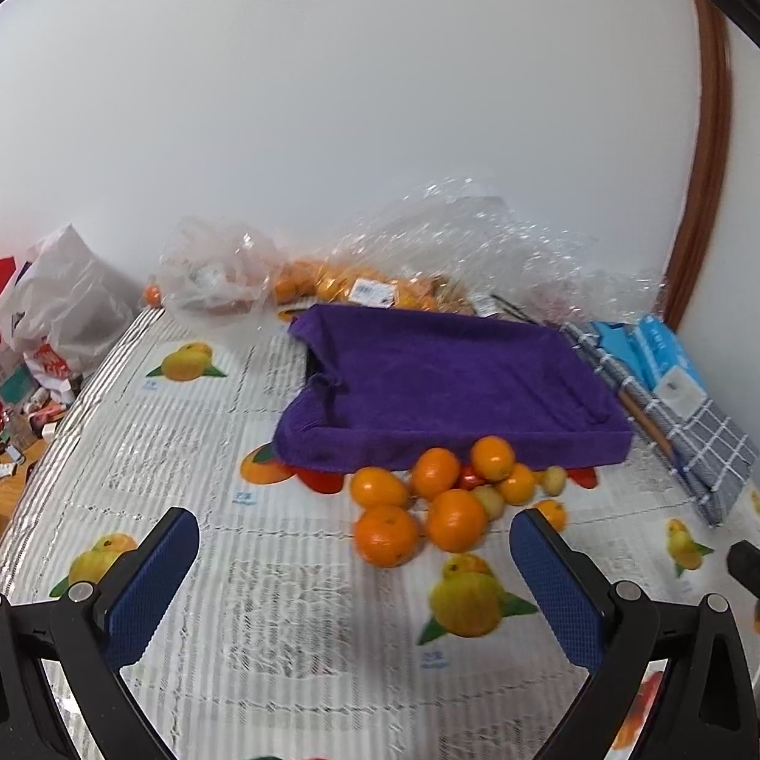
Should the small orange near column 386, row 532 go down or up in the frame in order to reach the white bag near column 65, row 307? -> Up
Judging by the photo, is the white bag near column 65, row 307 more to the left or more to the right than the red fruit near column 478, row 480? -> Left
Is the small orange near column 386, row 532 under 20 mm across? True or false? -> False
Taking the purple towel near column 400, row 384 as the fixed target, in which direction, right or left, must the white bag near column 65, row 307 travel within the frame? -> Right
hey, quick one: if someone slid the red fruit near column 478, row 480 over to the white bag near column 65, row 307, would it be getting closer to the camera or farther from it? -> Farther
